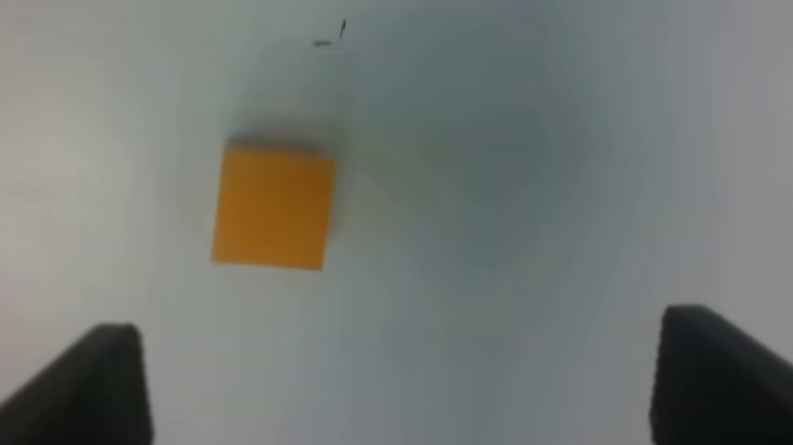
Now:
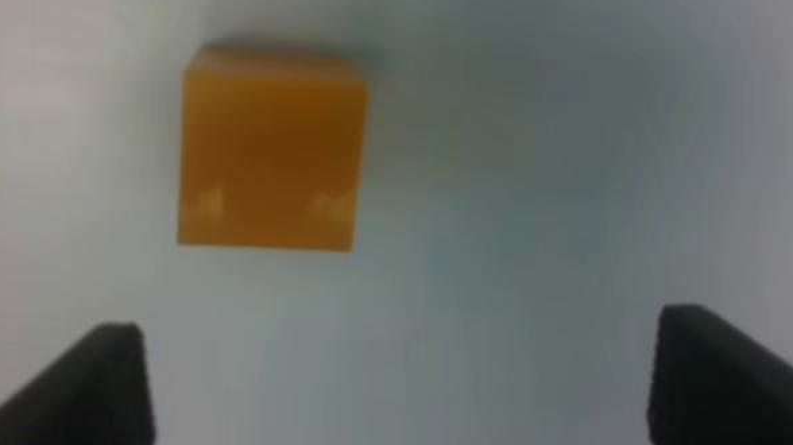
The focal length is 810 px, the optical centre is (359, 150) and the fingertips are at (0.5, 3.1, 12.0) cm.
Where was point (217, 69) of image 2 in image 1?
[243, 150]
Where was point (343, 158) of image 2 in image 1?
[319, 208]
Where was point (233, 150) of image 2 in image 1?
[251, 200]
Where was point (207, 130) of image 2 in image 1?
[236, 186]
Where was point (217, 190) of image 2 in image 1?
[240, 225]
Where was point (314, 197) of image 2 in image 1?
[300, 233]
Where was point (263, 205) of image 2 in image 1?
[268, 237]
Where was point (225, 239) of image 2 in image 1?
[243, 258]
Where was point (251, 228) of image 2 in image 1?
[260, 251]
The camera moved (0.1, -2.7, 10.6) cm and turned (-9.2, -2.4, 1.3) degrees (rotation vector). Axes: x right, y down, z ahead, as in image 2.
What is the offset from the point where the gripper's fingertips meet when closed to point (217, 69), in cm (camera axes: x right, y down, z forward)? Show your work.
Match in image 1: (243, 150)
Lens distortion: small
Corrected for the turn = (243, 150) rotated by (9.2, 2.4, -1.3) degrees = (275, 21)
Disparity in x = 275 - 217 = 58 px
Pixels from centre = 275 - 359 = -84 px
Depth = (focal length * move right - pixels from centre * move ahead) / disparity = (810 * 0.1 - (-84) * 10.6) / 58 = (81 - (-890.4)) / 58 = 971.4 / 58 = 16.7 cm
Right of the camera = (x - centre x) * depth / focal length = (217 - 359) * 16.7 / 810 = -2.9 cm
Down from the camera = (y - centre y) * depth / focal length = (69 - 150) * 16.7 / 810 = -1.7 cm
Offset = (right, down, depth) - fingertips = (-2.9, -1.7, 16.7) - (0.5, 3.1, 12.0) = (-3.4, -4.8, 4.7) cm
If I closed now, would that point be between the fingertips? no
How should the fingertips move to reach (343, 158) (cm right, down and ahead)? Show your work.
Match in image 1: (319, 208)
Lens distortion: small
Corrected for the turn = (319, 208) rotated by (9.2, 2.4, -1.3) degrees = (353, 78)
Disparity in y = 78 - 158 = -80 px
Pixels from centre = 78 - 150 = -72 px
Depth = (focal length * move down - pixels from centre * move ahead) / disparity = (810 * (-2.7) - (-72) * 10.6) / (-80) = (-2187 - (-763.2)) / (-80) = -1423.8 / (-80) = 17.8 cm
Right of the camera = (x - centre x) * depth / focal length = (343 - 359) * 17.8 / 810 = -0.4 cm
Down from the camera = (y - centre y) * depth / focal length = (158 - 150) * 17.8 / 810 = 0.2 cm
Offset = (right, down, depth) - fingertips = (-0.4, 0.2, 17.8) - (0.5, 3.1, 12.0) = (-0.9, -2.9, 5.8) cm
If I closed now, would that point be between the fingertips? no
